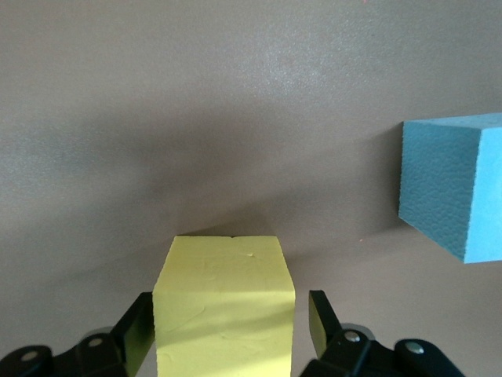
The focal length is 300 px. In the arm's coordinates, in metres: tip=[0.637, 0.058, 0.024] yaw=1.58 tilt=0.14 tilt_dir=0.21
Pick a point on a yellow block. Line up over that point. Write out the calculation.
Yellow block: pixel (223, 290)
Spot straight below the gripper: (232, 300)
Gap right in the image ≈ -0.003 m
Gap up in the image ≈ 0.027 m
Image right, in the arm's axes = (cos(yaw), sin(yaw)) = (cos(1.58), sin(1.58)) = (-0.009, 1.000)
Image up, in the arm's axes = (-sin(yaw), cos(yaw)) = (-1.000, -0.009)
Move = gap right × image right + gap up × image up = -0.003 × (-0.009, 1.000) + 0.027 × (-1.000, -0.009) = (-0.027, -0.003) m
Goal = tip + move = (0.637, 0.058) + (-0.027, -0.003) = (0.610, 0.055) m
Distance to move = √((-0.027)² + (-0.003)²) = 0.027 m
Lined up already (within 0.02 m)? 0.027 ≥ 0.02, so no
